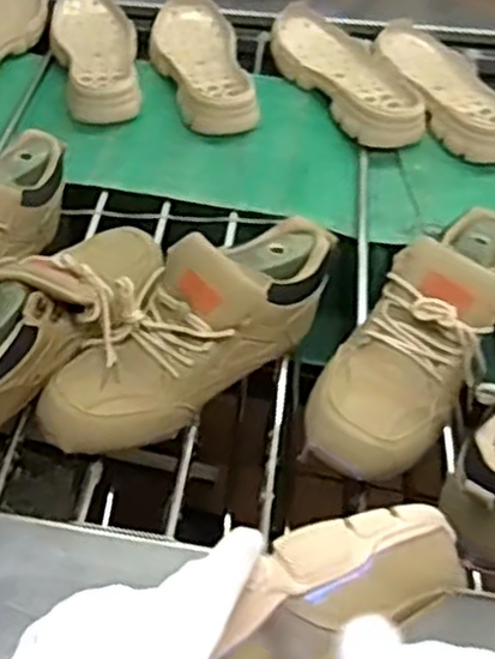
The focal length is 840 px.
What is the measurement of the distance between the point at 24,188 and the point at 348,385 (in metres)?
0.332

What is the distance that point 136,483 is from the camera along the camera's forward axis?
1.001 meters

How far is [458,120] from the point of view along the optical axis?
1.018m

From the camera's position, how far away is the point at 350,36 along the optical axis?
3.750ft

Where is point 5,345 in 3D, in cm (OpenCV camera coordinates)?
(-18.5, 1.2, 61.6)

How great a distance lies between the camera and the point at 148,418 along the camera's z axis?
2.176 ft

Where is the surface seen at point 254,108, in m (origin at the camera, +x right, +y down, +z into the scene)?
(0.005, -0.266, 1.006)

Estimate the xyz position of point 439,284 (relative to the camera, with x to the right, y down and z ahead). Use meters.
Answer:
(0.149, -0.037, 0.701)

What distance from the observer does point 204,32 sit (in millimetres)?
1102

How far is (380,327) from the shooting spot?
702mm

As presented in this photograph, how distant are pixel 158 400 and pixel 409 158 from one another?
1.597ft

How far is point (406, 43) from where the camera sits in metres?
1.143

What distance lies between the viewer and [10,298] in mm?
621

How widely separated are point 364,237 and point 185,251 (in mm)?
299

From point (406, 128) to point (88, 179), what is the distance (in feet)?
1.214

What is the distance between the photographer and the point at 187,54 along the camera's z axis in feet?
3.493
